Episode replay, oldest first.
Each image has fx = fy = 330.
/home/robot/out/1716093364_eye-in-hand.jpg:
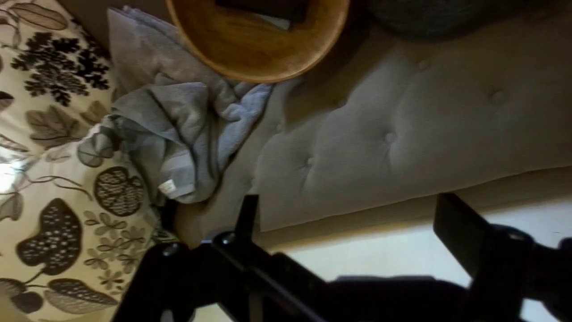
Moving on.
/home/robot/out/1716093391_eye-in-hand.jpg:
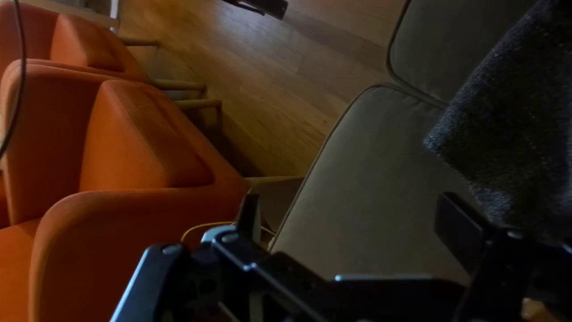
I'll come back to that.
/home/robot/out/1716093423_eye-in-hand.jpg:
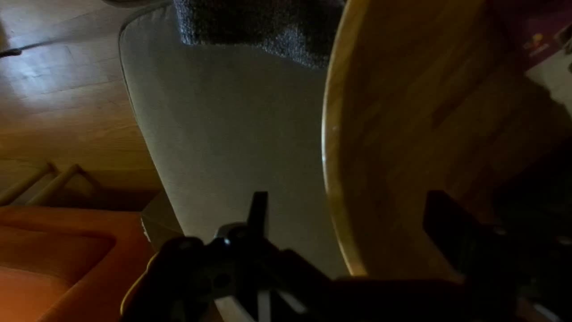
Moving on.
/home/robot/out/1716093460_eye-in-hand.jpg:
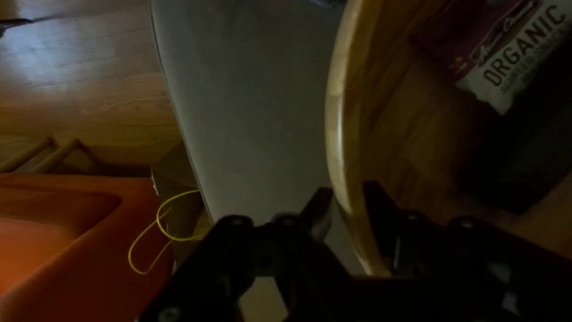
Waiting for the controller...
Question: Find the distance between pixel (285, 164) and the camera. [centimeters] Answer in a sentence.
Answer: Looking through the camera, pixel (285, 164) is about 37.5 cm away.

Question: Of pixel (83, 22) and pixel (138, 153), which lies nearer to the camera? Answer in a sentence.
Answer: Between pixel (83, 22) and pixel (138, 153), the lens is nearest to pixel (83, 22).

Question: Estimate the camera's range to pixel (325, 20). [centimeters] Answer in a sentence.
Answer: In camera coordinates, pixel (325, 20) has a depth of 30.1 cm.

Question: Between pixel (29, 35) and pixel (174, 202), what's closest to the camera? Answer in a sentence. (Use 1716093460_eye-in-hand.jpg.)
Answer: Of pixel (29, 35) and pixel (174, 202), the shallower in depth is pixel (174, 202).

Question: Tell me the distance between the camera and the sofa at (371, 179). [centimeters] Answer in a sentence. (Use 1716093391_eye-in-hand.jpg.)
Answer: By my estimate, the sofa at (371, 179) is 38.5 cm from the camera.

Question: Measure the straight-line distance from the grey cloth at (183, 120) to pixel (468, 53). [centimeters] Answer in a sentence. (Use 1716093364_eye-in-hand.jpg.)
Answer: Taking depth into account, the grey cloth at (183, 120) and pixel (468, 53) are 57.3 cm apart.

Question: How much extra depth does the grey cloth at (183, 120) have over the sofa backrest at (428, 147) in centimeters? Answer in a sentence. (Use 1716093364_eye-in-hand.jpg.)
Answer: Along the depth axis, the grey cloth at (183, 120) lies beyond the sofa backrest at (428, 147) by 26.4 cm.

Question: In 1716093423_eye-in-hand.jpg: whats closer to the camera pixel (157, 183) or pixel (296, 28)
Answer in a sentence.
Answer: Of pixel (157, 183) and pixel (296, 28), the lower depth value goes to pixel (296, 28).

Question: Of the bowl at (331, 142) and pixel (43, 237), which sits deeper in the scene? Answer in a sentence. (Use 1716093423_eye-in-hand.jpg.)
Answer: Of the bowl at (331, 142) and pixel (43, 237), the more distant from the viewpoint is pixel (43, 237).

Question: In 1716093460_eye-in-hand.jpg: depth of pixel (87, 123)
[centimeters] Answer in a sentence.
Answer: The estimated depth of pixel (87, 123) from the camera is 111.2 cm.

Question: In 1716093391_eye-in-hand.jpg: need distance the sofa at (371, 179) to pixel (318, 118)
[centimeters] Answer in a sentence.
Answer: Pixel (318, 118) lies at a distance from the sofa at (371, 179) of about 61.4 cm.

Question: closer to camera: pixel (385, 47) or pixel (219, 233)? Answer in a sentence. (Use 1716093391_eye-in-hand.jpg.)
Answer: The nearer to the camera, of pixel (385, 47) and pixel (219, 233), is pixel (219, 233).

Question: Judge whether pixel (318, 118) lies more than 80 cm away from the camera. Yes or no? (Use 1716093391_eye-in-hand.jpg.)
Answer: Yes.

